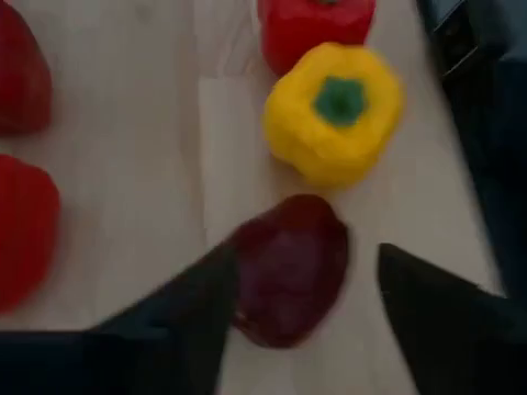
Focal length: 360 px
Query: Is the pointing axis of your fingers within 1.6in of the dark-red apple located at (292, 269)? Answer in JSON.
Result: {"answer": true}
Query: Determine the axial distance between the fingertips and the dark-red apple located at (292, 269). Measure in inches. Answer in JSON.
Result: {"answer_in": 1.8}
